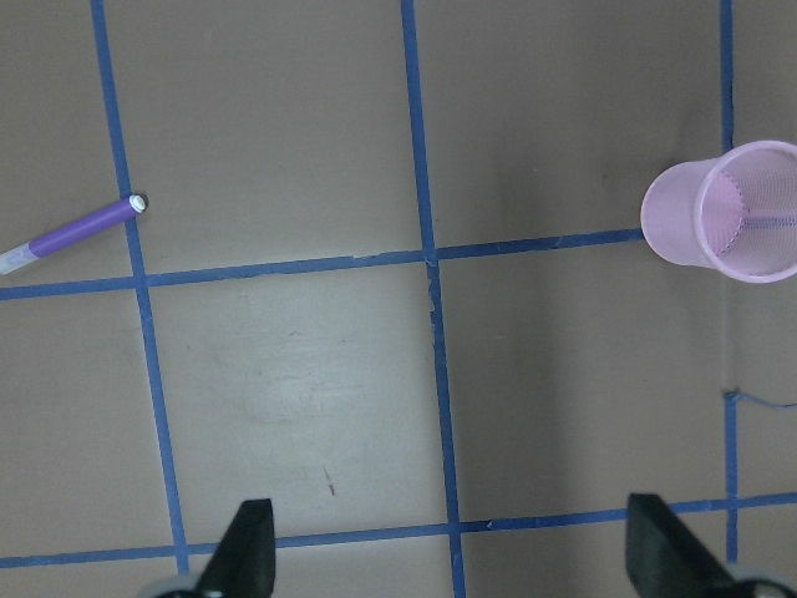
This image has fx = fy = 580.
- Which direction, left or right, aligns the end effector with the cup at pixel x=736, y=212?
- Right
- Please tell me how far I should go up or down in the gripper's frame to center on the cup at pixel x=736, y=212. A rough figure will do.
- Up 9 centimetres
- Is the purple pen at pixel x=75, y=231 still farther away than 60 centimetres along the line the tool tip is pointing? True or false?
- False
- The purple pen at pixel x=75, y=231 — how much sideways and how much up or down to line up? A rough figure will do.
- Left 27 centimetres; up 8 centimetres
